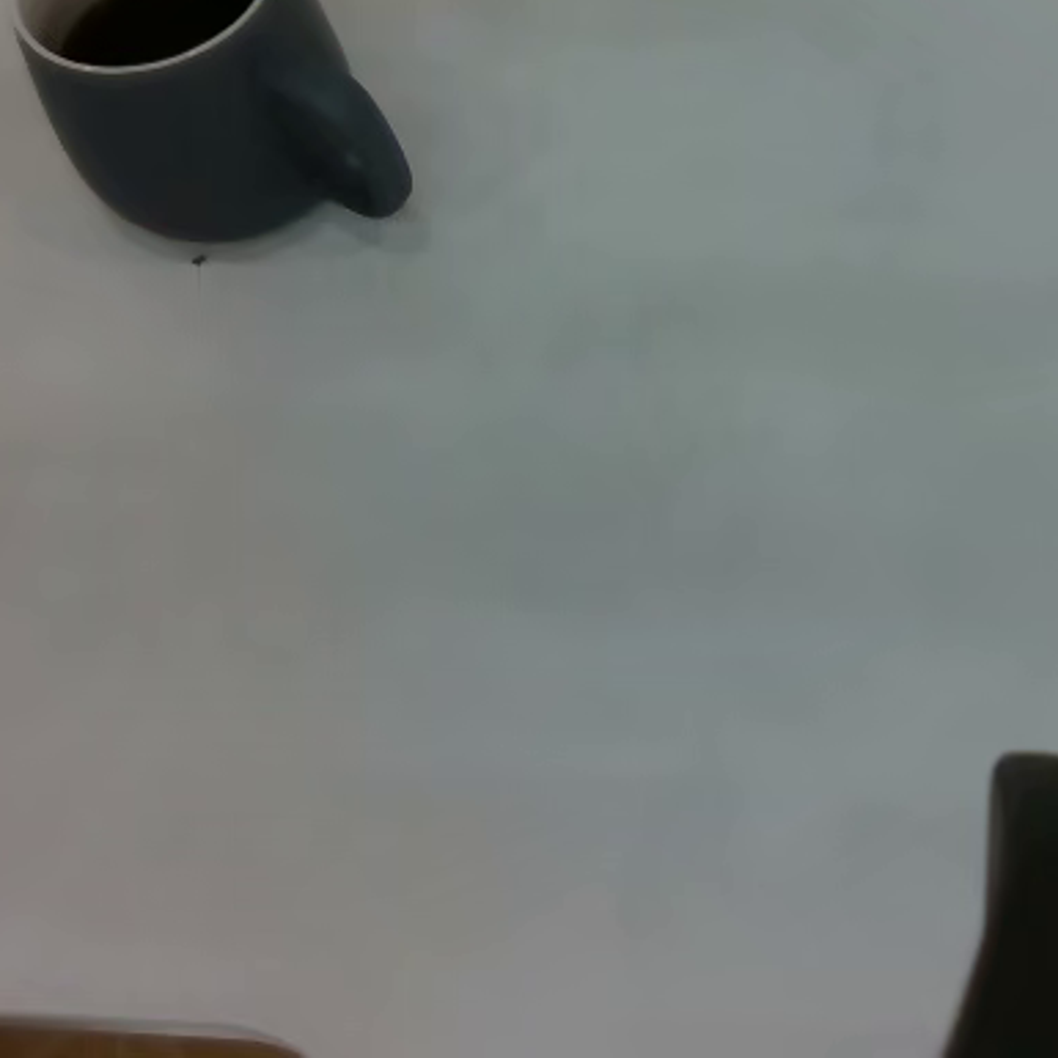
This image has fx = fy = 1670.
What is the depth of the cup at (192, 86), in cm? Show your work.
Actual size: about 9.4 cm
Opposite edges: (71, 156), (323, 11)
Apparent size = sqrt((323 - 71)^2 + (156 - 11)^2) = 291 px
Depth = focal length * actual size / apparent size = 1670 * 9.4 / 291 = 53.9 cm
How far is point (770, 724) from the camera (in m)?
0.487
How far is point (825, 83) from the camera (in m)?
0.603
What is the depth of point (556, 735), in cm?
48.5
